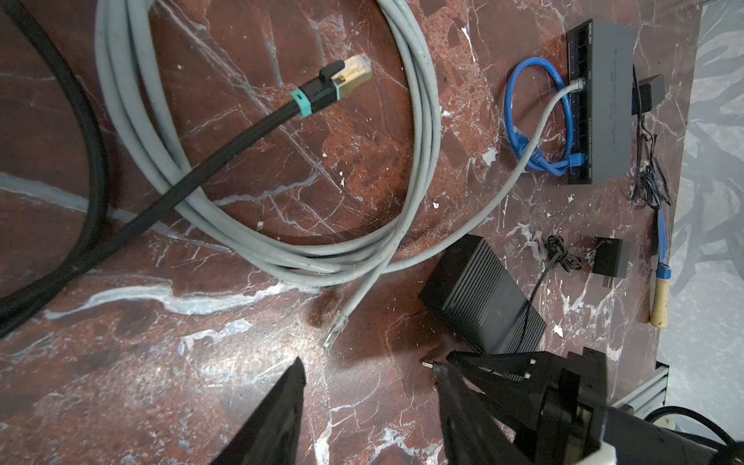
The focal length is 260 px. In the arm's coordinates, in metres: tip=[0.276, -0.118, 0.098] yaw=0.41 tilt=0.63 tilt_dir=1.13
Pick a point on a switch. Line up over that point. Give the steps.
Switch: at (483, 297)
Spot straight below the gripper: (302, 306)
Offset right in the image ≈ 0.144 m
Offset up in the image ≈ -0.009 m, ignoring height (the point only appears above the landing spot because of the viewpoint)
Image right, in the arm's axes = (cos(yaw), sin(yaw)) = (cos(0.41), sin(0.41)) = (0.917, 0.399)
Image up, in the arm's axes = (-sin(yaw), cos(yaw)) = (-0.399, 0.917)
Move = offset right * image right + offset up * image up = 0.144 * (0.917, 0.399) + (-0.009) * (-0.399, 0.917) = (0.136, 0.049) m
Goal = tip + move = (0.276, -0.118) + (0.136, 0.049) = (0.412, -0.069) m
Distance to move = sqrt(0.136^2 + 0.049^2) = 0.145 m
Lined up before moving (within 0.02 m)? 0.145 >= 0.02, so no
